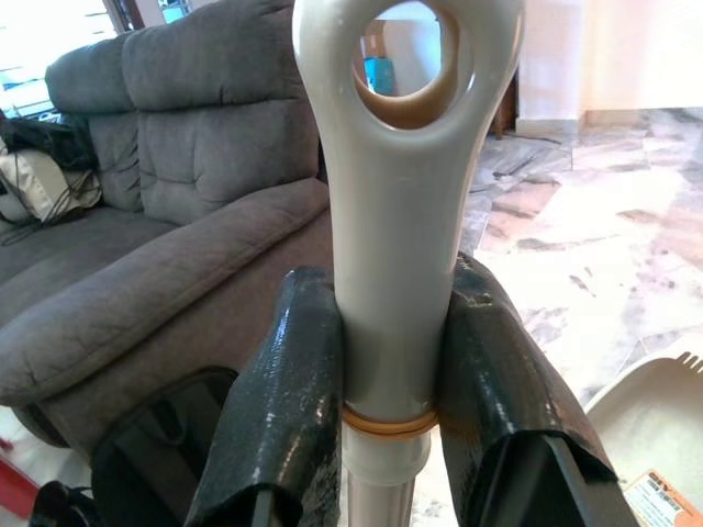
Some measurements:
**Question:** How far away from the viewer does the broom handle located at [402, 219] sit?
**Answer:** around 6.4 centimeters

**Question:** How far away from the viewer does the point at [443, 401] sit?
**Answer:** around 8.2 centimeters

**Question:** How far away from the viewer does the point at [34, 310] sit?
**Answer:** around 76.5 centimeters

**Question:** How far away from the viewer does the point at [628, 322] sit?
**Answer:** around 116.5 centimeters

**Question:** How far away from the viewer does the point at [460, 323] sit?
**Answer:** around 7.5 centimeters

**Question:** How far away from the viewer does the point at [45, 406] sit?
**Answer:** around 67.9 centimeters

